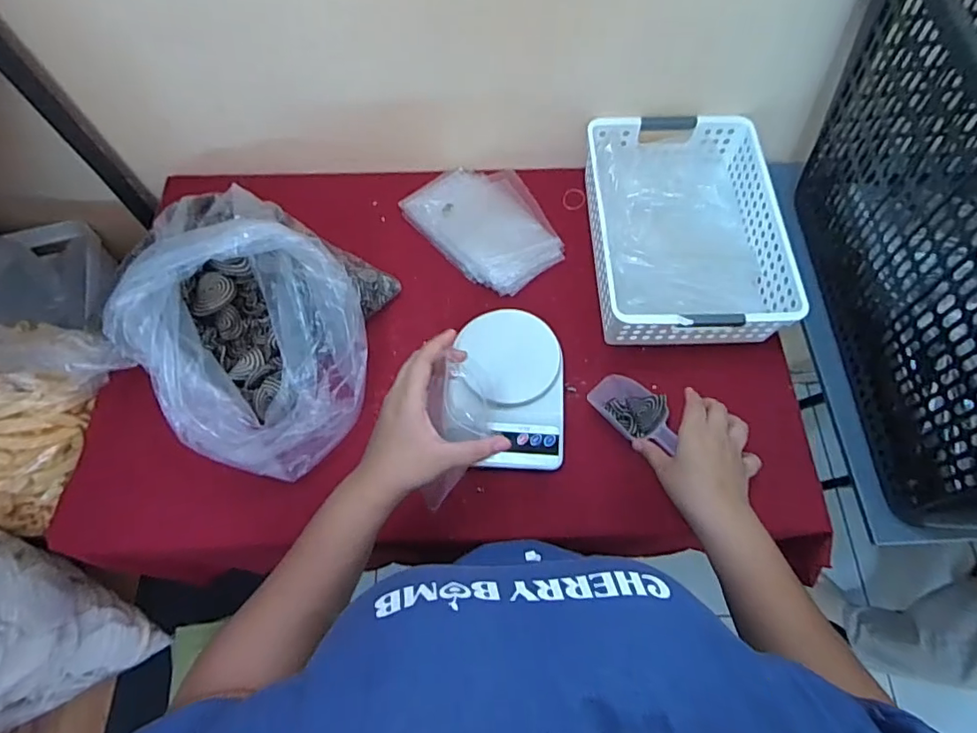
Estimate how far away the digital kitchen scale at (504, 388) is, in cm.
60.2
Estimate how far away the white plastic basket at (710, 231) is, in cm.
65.6
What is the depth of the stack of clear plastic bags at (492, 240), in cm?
70.1
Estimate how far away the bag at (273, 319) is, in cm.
58.0
